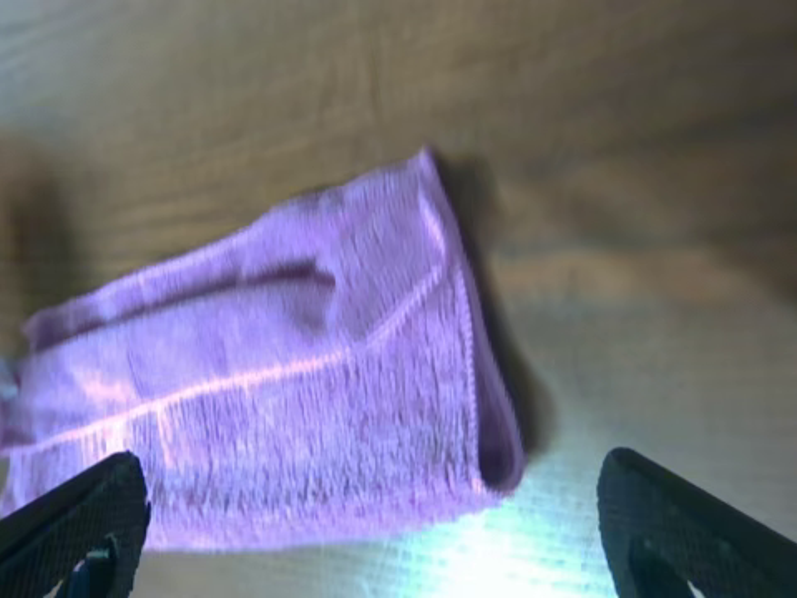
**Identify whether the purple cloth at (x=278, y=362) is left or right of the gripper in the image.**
left

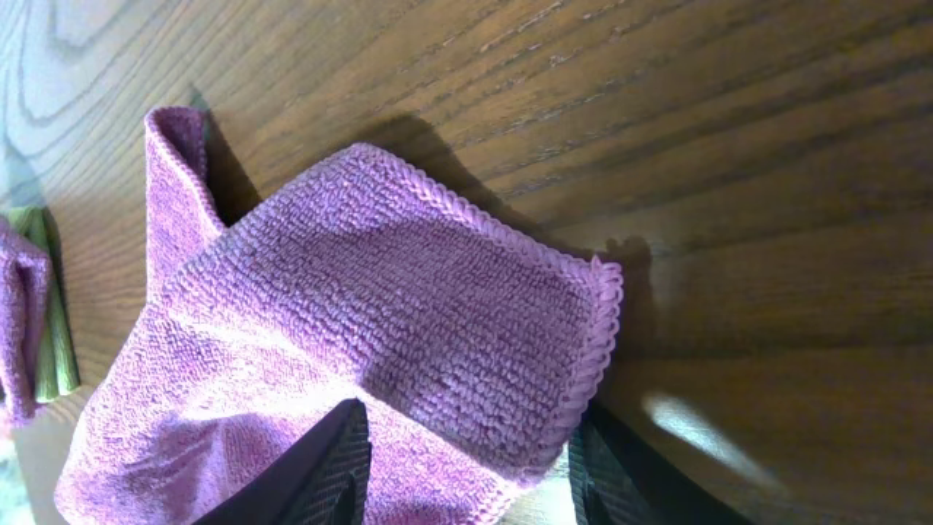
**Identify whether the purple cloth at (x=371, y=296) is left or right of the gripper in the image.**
left

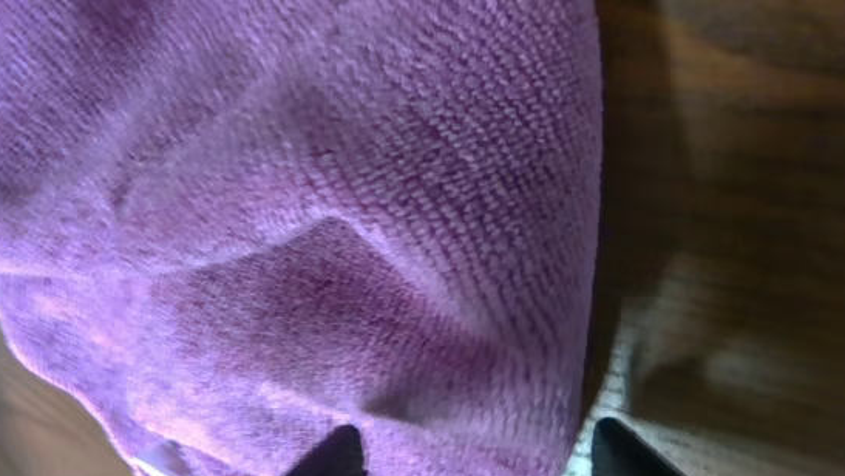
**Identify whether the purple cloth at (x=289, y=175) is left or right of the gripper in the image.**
left

